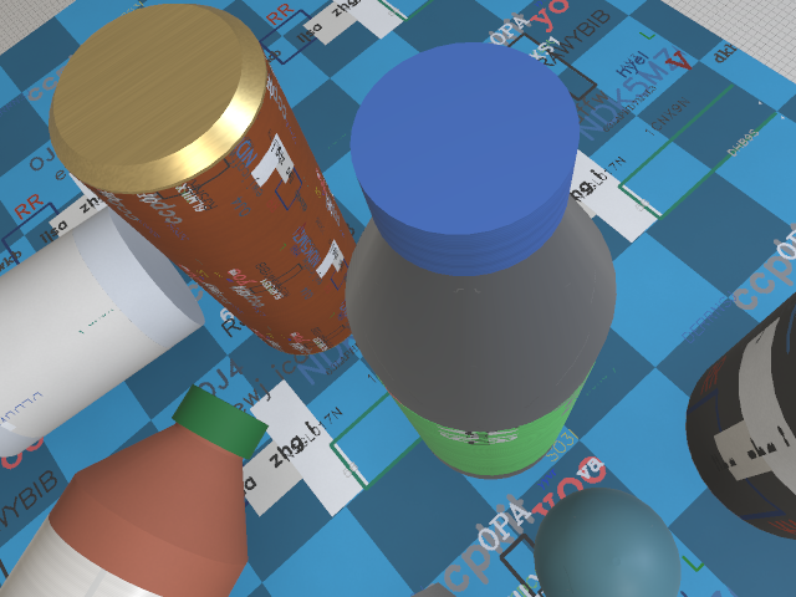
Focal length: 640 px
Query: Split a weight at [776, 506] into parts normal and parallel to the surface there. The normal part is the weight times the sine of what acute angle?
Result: Around 0°
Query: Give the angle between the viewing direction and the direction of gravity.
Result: Around 23°
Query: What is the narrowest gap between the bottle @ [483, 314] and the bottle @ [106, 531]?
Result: Around 4.8 cm
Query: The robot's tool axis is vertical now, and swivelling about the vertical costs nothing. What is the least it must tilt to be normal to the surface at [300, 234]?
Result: Around 90°
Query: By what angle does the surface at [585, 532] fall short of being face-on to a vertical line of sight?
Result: Around 30°
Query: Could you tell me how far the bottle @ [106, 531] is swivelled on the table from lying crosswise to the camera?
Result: Around 62°
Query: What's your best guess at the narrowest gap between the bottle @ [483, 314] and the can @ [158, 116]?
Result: Around 3.1 cm
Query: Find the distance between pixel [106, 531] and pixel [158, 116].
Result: Around 11.7 cm
